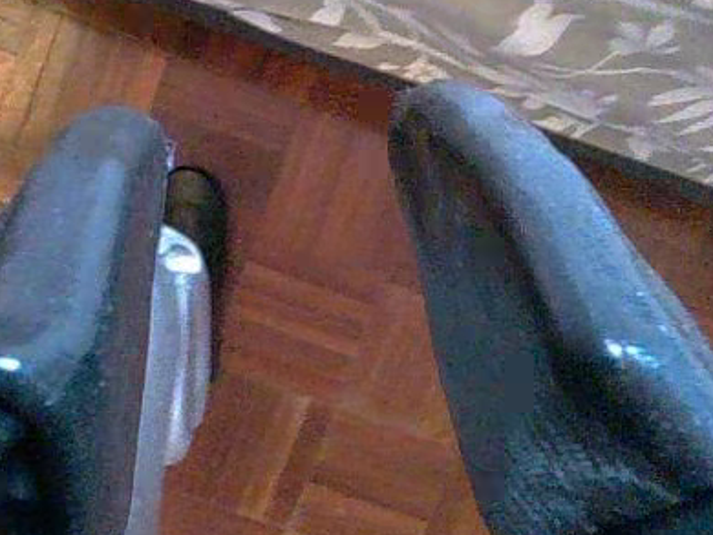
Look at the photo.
As for the spot at (8,216) and the spot at (218,455), the farther away is the spot at (218,455).
The picture puts the spot at (521,466) at a depth of 7.2 cm.
Looking at the spot at (22,15) and the spot at (606,229), the one further back is the spot at (22,15).
Measured in 3D, the distance from the spot at (236,451) to the spot at (681,316) is 70.7 cm.
The camera is separated from the spot at (681,316) by 6.6 cm.
From the lens, the spot at (236,451) is about 73.4 cm away.
The Euclidean distance from the spot at (218,455) to the spot at (8,216) measures 70.1 cm.
